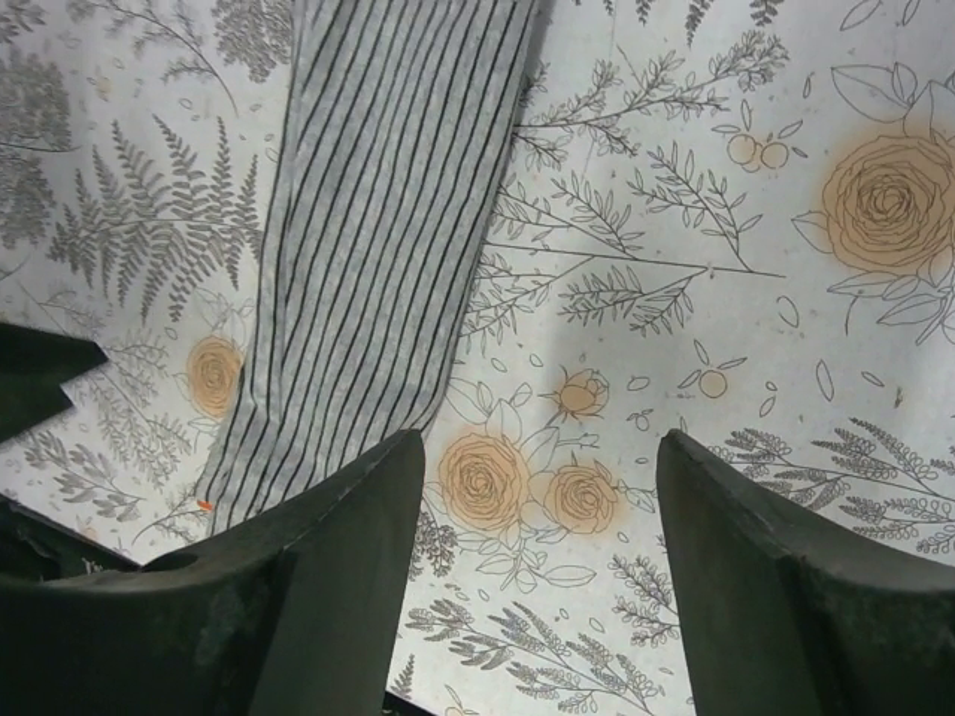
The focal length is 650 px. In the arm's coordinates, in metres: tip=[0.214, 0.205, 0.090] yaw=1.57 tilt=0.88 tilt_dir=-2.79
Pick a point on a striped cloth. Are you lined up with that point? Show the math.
Striped cloth: pixel (405, 88)
Spot straight below the gripper: (635, 400)
Offset right in the image ≈ -0.092 m
Offset up in the image ≈ 0.120 m
Image right, in the arm's axes = (cos(yaw), sin(yaw)) = (cos(1.57), sin(1.57)) = (0.001, 1.000)
Image up, in the arm's axes = (-sin(yaw), cos(yaw)) = (-1.000, 0.001)
Move = offset right × image right + offset up × image up = -0.092 × (0.001, 1.000) + 0.120 × (-1.000, 0.001) = (-0.120, -0.092) m
New position = tip + move = (0.214, 0.205) + (-0.120, -0.092) = (0.094, 0.113) m
Distance to move = √((-0.120)² + (-0.092)²) = 0.151 m
Lined up (within 0.02 m)? 0.151 ≥ 0.02, so no
